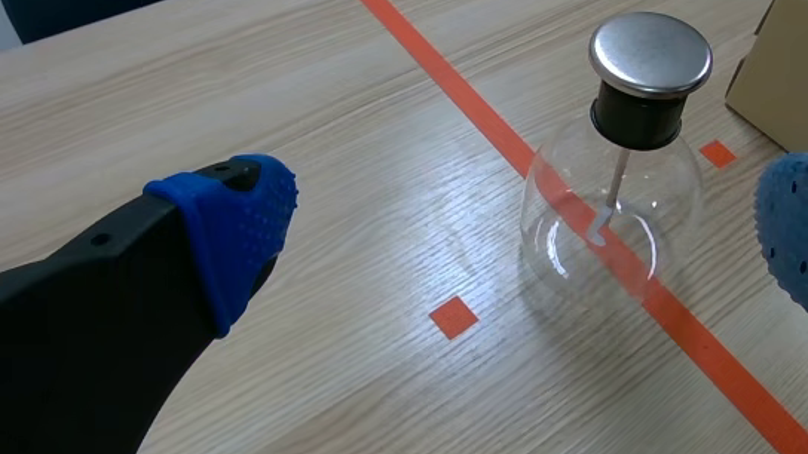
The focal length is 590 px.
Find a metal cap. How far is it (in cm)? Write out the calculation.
Position in the image: (648, 55)
Opposite edges: (590, 55), (710, 55)
Size in the image = 710 - 590 = 120 px
Real size: about 4.8 cm
Depth = focal length * real size / size in the image = 590 * 4.8 / 120 = 23.6 cm
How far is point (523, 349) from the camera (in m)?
0.31
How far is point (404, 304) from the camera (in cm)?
32.5
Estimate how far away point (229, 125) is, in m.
0.41
